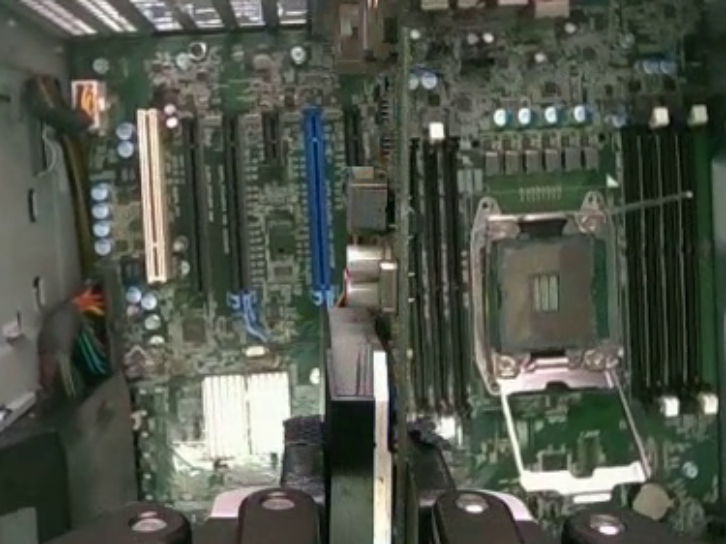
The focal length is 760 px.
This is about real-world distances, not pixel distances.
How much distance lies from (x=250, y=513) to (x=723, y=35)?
36.7 centimetres

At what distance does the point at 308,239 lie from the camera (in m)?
0.39

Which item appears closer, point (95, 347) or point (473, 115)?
point (95, 347)

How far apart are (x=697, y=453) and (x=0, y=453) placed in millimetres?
346

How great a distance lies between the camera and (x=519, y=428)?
413 millimetres

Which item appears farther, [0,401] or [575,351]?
[575,351]

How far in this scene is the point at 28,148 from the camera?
0.32 metres

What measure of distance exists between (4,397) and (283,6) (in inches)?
7.95

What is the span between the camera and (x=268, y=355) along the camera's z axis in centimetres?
39.8

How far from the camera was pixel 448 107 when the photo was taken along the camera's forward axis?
0.39m

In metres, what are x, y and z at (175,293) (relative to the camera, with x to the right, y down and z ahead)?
(-0.097, 0.011, 0.391)

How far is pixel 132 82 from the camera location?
37.9 cm

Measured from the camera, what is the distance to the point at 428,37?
0.39 m

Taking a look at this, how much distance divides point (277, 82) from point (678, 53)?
0.691 feet

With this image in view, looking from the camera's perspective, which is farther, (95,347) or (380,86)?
(380,86)

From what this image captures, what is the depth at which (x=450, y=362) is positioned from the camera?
0.41 meters

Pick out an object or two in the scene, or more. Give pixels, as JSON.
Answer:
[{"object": "gpu", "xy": [357, 448]}]

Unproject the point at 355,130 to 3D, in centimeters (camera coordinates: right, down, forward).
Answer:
(-0.4, -7.2, 38.2)
